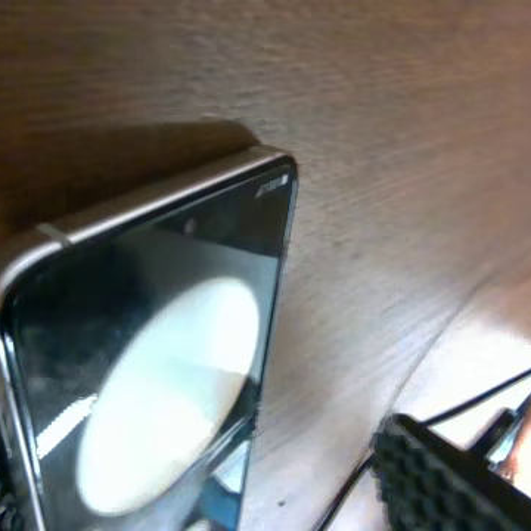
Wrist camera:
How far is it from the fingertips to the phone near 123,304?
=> 1.4 in.
